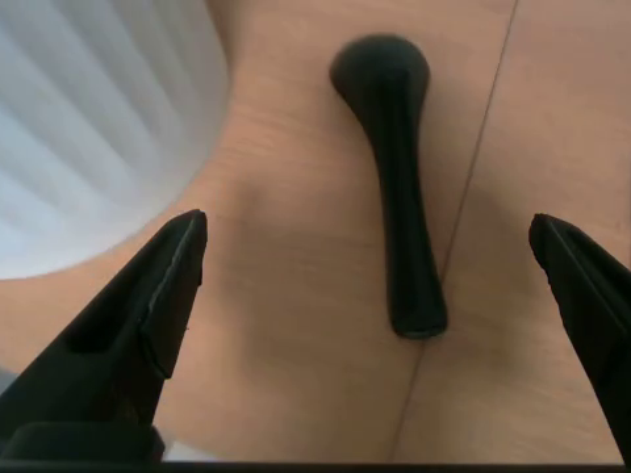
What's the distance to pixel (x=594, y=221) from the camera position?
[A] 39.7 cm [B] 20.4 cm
[B] 20.4 cm
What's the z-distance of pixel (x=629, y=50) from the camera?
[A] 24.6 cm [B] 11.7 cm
[A] 24.6 cm
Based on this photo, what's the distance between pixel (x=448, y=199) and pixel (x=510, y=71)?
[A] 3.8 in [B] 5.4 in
[A] 3.8 in
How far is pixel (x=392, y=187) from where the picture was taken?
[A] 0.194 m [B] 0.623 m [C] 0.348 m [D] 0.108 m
[A] 0.194 m
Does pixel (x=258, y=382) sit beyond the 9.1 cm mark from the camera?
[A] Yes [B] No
[A] Yes
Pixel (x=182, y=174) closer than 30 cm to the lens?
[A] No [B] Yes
[B] Yes
